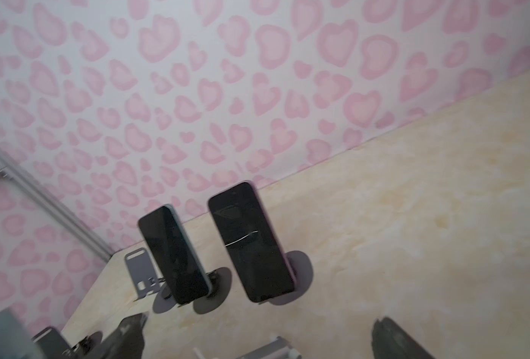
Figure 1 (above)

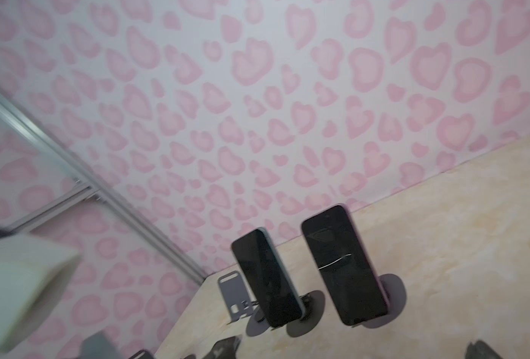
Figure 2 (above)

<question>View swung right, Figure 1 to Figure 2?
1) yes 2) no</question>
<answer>2)</answer>
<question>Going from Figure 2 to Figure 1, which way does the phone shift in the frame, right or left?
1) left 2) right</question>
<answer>1)</answer>
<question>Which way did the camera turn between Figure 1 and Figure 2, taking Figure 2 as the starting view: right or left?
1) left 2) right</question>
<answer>2)</answer>
